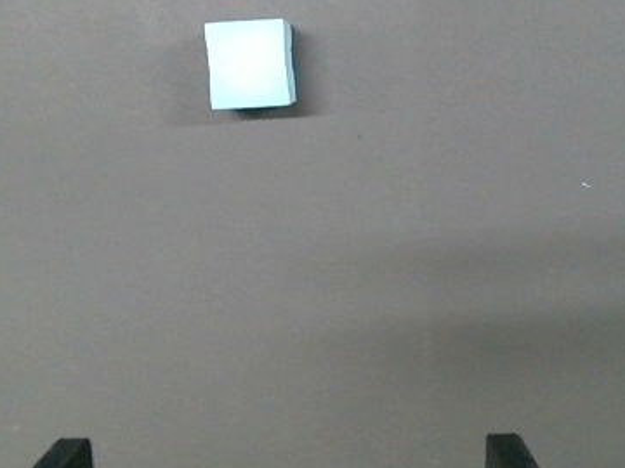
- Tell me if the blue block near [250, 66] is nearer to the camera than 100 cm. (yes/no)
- yes
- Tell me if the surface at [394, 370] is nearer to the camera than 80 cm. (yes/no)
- yes
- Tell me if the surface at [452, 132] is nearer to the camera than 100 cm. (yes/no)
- yes
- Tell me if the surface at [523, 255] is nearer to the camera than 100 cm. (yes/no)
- yes
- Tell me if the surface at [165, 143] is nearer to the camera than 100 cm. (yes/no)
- yes
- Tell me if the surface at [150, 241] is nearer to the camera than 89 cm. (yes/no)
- yes
